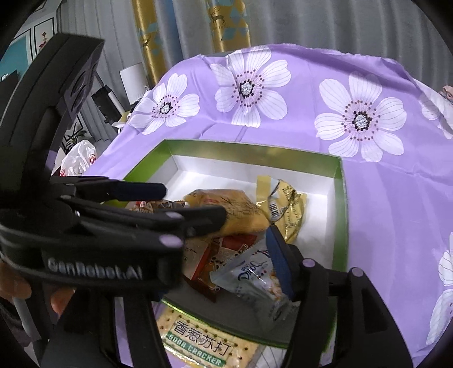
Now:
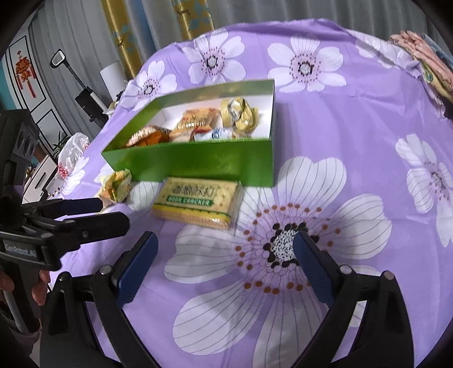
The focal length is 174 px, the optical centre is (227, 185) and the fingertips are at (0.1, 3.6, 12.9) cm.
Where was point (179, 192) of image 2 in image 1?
[183, 333]
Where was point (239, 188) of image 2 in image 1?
[260, 348]
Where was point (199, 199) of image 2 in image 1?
[208, 355]
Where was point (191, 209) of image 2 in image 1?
[197, 361]
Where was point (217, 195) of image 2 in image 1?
[232, 355]
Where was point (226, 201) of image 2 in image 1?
[243, 364]
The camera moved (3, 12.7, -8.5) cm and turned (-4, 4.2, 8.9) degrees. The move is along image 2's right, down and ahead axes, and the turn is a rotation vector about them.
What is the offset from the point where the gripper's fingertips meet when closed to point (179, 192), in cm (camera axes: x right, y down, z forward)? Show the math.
Match in image 1: (183, 333)
Lens distortion: too large to triangulate
Estimated depth ≈ 20.7 cm
Right of the camera ≈ -5.9 cm
Down from the camera ≈ 0.9 cm
From the fingertips = (right, down, depth) - fingertips = (-5.9, 0.9, 20.7) - (0.1, 3.6, 12.9) = (-6.0, -2.7, 7.8) cm
Is that point where the fingertips would close? no
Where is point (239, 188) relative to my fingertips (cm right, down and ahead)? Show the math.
Match in image 1: (260, 348)
Lens distortion: too large to triangulate
Estimated depth ≈ 20.0 cm
Right of the camera = (x - centre x) · depth / focal length = (239 - 227) · 20.0 / 174 = 1.4 cm
Down from the camera = (y - centre y) · depth / focal length = (188 - 185) · 20.0 / 174 = 0.3 cm
From the fingertips = (right, down, depth) - fingertips = (1.4, 0.3, 20.0) - (0.1, 3.6, 12.9) = (1.3, -3.3, 7.1) cm
Is that point where the fingertips would close? no
